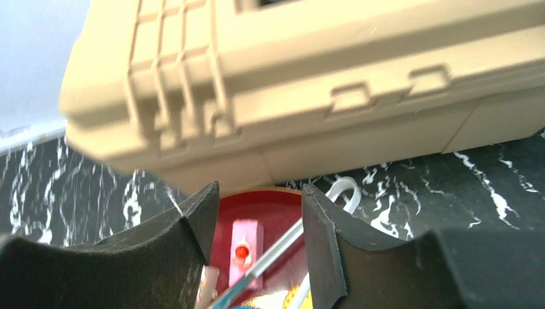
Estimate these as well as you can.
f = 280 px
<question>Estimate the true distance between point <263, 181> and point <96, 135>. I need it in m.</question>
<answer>0.178</answer>
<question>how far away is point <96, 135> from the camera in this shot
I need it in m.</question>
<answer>0.190</answer>
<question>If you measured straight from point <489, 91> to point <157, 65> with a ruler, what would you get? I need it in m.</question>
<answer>0.216</answer>
